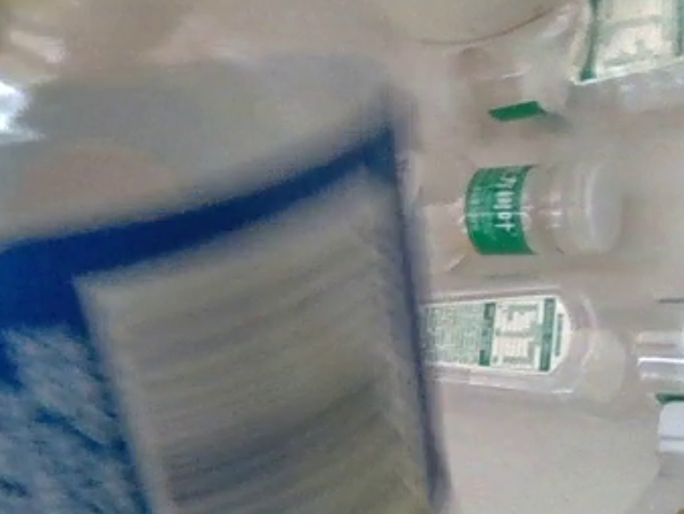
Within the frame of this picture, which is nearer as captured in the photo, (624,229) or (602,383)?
(602,383)

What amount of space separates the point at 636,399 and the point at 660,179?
98 millimetres

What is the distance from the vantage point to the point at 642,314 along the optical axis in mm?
306

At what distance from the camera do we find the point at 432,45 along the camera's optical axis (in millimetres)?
473

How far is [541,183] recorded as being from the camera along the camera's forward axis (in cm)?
34.9

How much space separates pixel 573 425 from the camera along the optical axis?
354 millimetres

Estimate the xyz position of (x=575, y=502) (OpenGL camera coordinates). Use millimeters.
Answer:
(99, -105, -343)

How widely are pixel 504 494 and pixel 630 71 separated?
0.191 metres

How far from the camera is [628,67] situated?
323 mm

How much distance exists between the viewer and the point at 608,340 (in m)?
0.303

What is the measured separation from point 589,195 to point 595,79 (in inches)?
1.86

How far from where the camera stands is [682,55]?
30.9 centimetres

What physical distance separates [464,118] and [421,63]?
95mm

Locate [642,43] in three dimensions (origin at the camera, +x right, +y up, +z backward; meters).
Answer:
(0.119, 0.084, -0.322)

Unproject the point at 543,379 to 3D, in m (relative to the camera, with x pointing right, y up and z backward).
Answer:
(0.076, -0.047, -0.308)

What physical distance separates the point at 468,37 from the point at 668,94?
0.169 m

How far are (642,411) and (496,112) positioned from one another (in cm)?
15.5

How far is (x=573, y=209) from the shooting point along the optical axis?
0.336 m

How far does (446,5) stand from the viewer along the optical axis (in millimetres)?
440
